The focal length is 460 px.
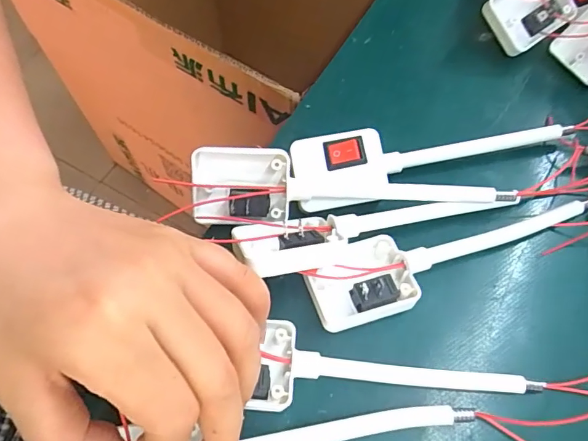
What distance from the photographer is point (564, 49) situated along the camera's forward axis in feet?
0.937

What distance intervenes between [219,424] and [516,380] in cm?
13.5

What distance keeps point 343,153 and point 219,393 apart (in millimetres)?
133

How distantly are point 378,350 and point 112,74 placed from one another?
60.8 cm

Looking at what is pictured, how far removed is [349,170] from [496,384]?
0.121 metres

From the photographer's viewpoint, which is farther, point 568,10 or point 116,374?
point 568,10

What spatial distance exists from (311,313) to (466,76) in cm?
17.9

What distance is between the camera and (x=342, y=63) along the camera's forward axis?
0.947 feet

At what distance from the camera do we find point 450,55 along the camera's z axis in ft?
0.961

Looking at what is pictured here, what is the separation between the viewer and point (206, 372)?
0.494ft

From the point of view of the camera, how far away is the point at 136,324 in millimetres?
137

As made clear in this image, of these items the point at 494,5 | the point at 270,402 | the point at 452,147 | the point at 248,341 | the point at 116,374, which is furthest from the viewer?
the point at 494,5

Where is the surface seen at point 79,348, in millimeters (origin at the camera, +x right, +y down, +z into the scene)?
(-59, 36, 129)

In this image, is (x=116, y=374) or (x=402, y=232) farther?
(x=402, y=232)

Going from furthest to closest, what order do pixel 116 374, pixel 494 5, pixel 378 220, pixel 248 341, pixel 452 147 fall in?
pixel 494 5 > pixel 452 147 > pixel 378 220 > pixel 248 341 > pixel 116 374

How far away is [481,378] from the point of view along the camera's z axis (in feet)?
0.681

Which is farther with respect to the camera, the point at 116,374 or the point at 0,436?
the point at 0,436

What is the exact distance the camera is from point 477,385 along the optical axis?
0.679ft

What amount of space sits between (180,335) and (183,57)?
0.414 meters

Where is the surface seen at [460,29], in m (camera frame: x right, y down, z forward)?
(0.107, -0.122, 0.297)

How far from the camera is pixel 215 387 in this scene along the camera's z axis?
152 millimetres

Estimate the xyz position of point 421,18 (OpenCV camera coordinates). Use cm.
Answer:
(8.4, -13.3, 30.6)

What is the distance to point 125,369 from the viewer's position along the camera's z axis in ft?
0.429
